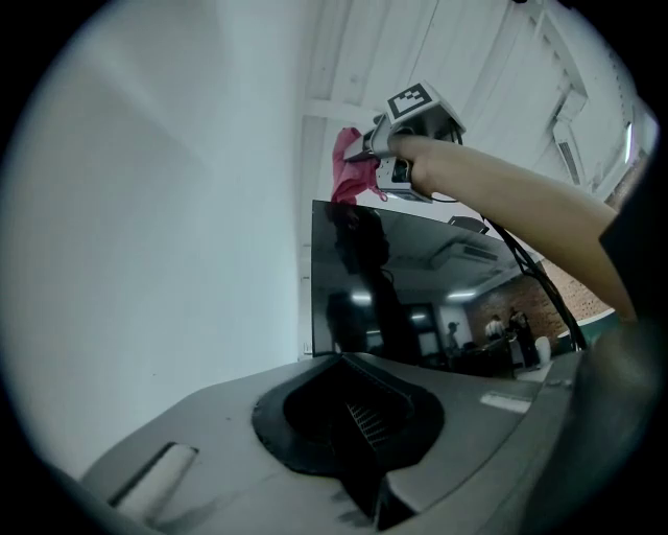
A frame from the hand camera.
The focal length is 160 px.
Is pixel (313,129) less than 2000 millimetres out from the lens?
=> Yes
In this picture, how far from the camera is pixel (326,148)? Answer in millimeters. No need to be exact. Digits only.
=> 1170
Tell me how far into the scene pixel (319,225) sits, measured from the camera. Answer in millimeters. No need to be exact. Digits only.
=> 258
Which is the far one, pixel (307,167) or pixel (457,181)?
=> pixel (307,167)
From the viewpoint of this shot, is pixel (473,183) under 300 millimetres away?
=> Yes
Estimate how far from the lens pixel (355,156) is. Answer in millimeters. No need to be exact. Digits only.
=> 235
